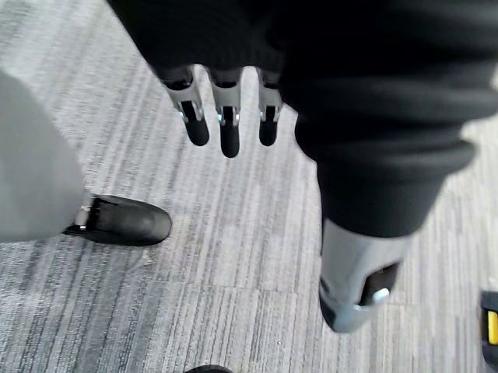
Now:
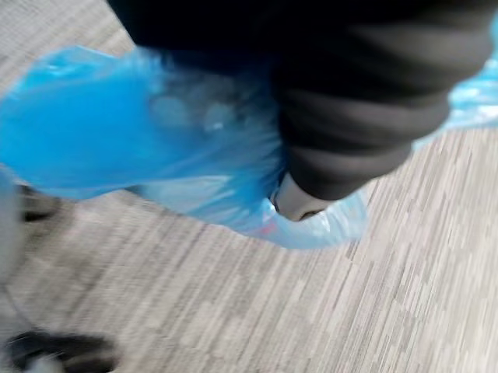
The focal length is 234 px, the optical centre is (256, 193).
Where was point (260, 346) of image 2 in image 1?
[316, 269]
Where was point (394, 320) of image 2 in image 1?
[444, 205]
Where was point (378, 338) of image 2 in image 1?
[436, 228]
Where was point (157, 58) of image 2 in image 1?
moved
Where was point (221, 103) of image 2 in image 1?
moved
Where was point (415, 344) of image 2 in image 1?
[470, 226]
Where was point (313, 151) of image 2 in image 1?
on the gripper
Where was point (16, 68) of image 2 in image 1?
out of view
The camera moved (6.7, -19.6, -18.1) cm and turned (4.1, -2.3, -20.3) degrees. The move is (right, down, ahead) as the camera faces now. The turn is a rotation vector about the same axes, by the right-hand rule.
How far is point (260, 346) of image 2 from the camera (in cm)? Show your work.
Same point in image 1: (316, 269)
Lens distortion: small
Corrected for the turn = (316, 269) rotated by (-4.1, 2.3, 20.3) degrees = (293, 307)
Shift in y = 307 - 346 = -39 px
Pixels from centre = 307 - 193 = 114 px
Depth = (focal length · move down - pixels from centre · move ahead) / shift = (234 · (-19.6) - 114 · (-18.1)) / (-39) = (-4586.4 - (-2063.4)) / (-39) = -2523 / (-39) = 64.7 cm
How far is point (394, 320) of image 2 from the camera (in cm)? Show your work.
Same point in image 1: (444, 205)
Lens distortion: small
Corrected for the turn = (444, 205) rotated by (-4.1, 2.3, 20.3) degrees = (443, 292)
Shift in x = 443 - 394 = 49 px
Pixels from centre = 443 - 256 = 187 px
Depth = (focal length · move right - pixels from centre · move ahead) / shift = (234 · 6.7 - 187 · (-18.1)) / 49 = (1567.8 - (-3384.7)) / 49 = 4952.5 / 49 = 101.1 cm
